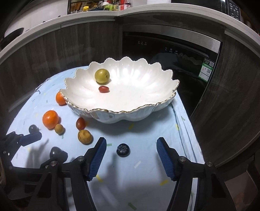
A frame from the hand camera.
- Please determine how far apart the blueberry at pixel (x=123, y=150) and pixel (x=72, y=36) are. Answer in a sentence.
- The direct distance between the blueberry at pixel (x=123, y=150) and pixel (x=72, y=36) works out to 65.4 cm.
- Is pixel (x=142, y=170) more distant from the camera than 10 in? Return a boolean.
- false
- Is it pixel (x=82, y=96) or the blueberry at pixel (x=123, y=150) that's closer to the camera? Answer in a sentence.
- Out of pixel (x=82, y=96) and the blueberry at pixel (x=123, y=150), closest to the camera is the blueberry at pixel (x=123, y=150).
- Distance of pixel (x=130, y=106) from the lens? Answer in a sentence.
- The distance from the camera to pixel (x=130, y=106) is 22.9 cm.
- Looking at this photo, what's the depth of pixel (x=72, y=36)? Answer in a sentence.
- In camera coordinates, pixel (x=72, y=36) has a depth of 38.7 cm.
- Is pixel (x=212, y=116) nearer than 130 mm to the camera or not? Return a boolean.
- false
